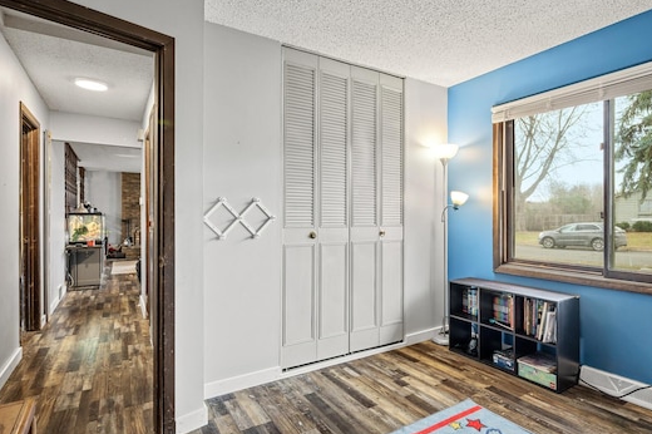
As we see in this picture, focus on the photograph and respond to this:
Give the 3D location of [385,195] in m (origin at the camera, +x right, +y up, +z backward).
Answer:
(0.57, 0.21, -3.52)

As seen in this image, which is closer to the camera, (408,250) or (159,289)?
(159,289)

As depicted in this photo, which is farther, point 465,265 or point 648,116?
point 465,265

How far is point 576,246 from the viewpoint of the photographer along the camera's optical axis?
9.69 ft

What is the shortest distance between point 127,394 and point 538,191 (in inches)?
142

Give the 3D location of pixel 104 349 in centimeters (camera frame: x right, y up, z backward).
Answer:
(-206, -123, -361)

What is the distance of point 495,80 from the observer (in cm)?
339

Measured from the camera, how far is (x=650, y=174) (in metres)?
2.49

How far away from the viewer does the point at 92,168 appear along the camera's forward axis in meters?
10.4

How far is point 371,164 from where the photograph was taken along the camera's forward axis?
11.3ft

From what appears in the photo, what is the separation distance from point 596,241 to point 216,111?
3.01 meters

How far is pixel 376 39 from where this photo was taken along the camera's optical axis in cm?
283

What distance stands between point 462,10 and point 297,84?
1.30 meters

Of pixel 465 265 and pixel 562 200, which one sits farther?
pixel 465 265

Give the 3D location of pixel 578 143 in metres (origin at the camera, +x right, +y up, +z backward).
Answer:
(2.03, 0.59, -2.93)

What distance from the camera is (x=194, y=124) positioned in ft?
7.31

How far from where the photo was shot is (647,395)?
2391 mm

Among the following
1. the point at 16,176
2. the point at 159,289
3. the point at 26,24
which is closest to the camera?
the point at 159,289

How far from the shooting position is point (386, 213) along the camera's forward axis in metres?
3.52

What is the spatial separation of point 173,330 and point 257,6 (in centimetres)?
206

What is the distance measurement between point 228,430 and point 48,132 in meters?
4.61

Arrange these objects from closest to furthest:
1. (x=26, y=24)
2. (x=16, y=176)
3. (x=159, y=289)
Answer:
1. (x=159, y=289)
2. (x=26, y=24)
3. (x=16, y=176)

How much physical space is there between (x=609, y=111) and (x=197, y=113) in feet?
9.46
